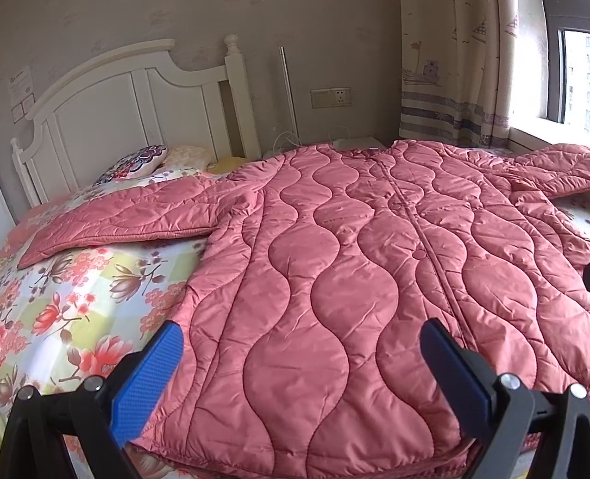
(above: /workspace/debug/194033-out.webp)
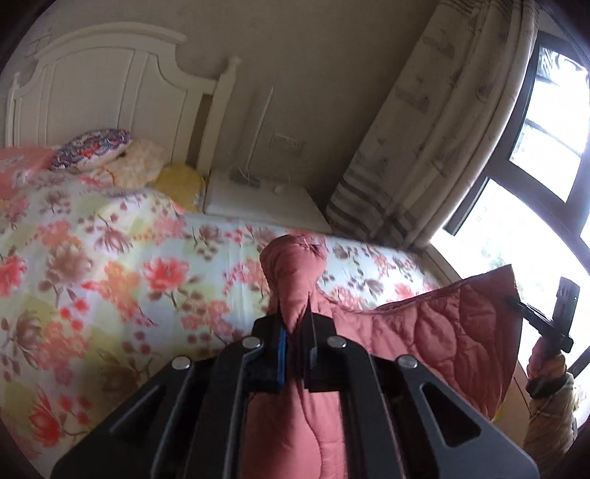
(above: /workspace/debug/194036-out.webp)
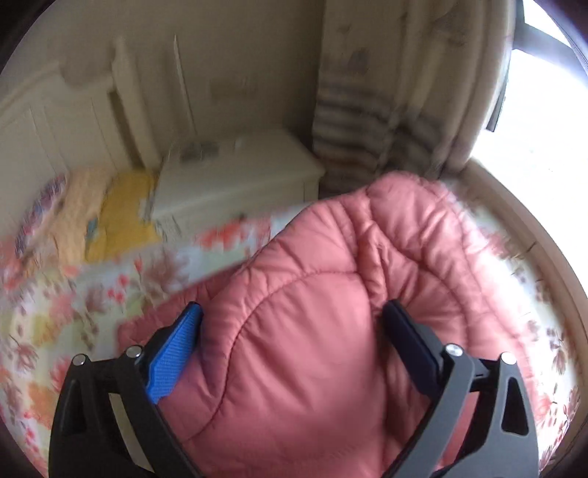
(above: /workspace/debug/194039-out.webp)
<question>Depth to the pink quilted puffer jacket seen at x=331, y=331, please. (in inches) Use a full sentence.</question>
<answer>The camera is separated from the pink quilted puffer jacket seen at x=331, y=331 by 3.7 inches.</answer>
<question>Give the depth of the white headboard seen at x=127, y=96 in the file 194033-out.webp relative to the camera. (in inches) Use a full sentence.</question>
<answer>The estimated depth of the white headboard seen at x=127, y=96 in the file 194033-out.webp from the camera is 42.9 inches.</answer>
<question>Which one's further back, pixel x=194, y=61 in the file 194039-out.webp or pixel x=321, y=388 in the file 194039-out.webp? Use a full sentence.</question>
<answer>Between pixel x=194, y=61 in the file 194039-out.webp and pixel x=321, y=388 in the file 194039-out.webp, the more distant from the lens is pixel x=194, y=61 in the file 194039-out.webp.</answer>
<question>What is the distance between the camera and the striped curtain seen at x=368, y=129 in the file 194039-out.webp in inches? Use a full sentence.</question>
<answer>Seen from the camera, the striped curtain seen at x=368, y=129 in the file 194039-out.webp lies at a depth of 23.0 inches.</answer>
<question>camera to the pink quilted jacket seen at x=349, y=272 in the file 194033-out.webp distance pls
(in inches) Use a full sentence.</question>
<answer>The depth of the pink quilted jacket seen at x=349, y=272 in the file 194033-out.webp is 10.4 inches.</answer>
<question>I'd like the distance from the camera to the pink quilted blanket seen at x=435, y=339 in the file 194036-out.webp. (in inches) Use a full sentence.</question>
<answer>From the lens, the pink quilted blanket seen at x=435, y=339 in the file 194036-out.webp is about 7.3 inches away.</answer>
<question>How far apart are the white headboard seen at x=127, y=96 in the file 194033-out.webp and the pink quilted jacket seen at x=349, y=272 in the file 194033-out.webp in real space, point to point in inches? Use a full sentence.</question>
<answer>Taking depth into account, the white headboard seen at x=127, y=96 in the file 194033-out.webp and the pink quilted jacket seen at x=349, y=272 in the file 194033-out.webp are 55.4 inches apart.</answer>
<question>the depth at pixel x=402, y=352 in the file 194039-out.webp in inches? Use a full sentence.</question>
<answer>Measured from the camera, pixel x=402, y=352 in the file 194039-out.webp is 3.2 inches away.</answer>
